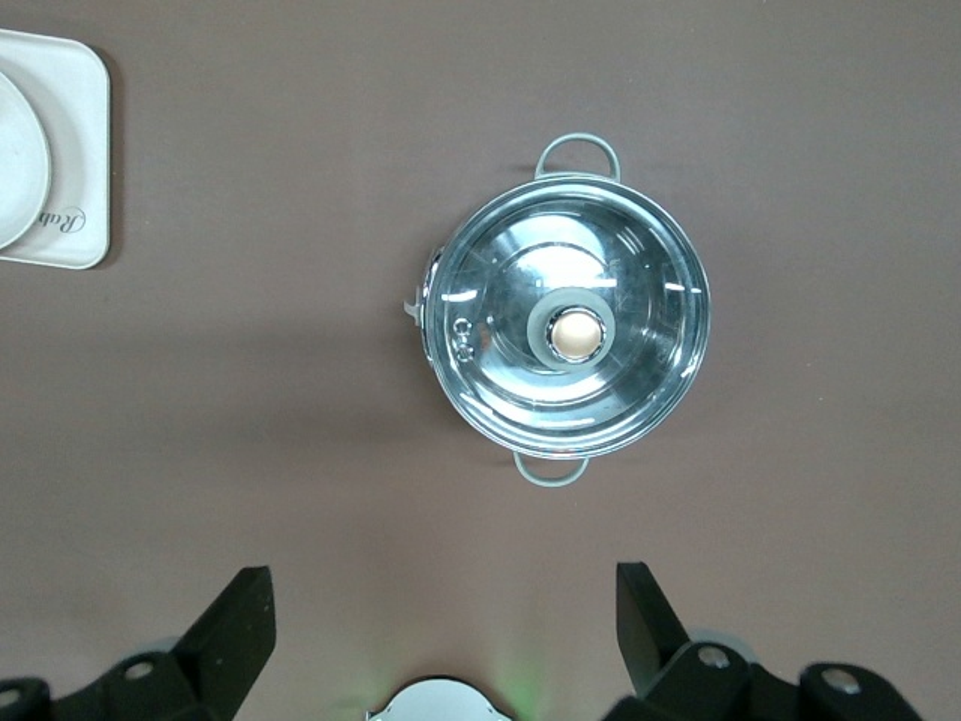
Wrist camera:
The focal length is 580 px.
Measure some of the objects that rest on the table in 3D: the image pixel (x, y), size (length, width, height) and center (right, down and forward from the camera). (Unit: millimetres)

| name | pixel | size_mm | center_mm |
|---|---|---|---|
| silver pot with glass lid | [563, 320] | [284, 251, 181] | [83, -18, 533] |

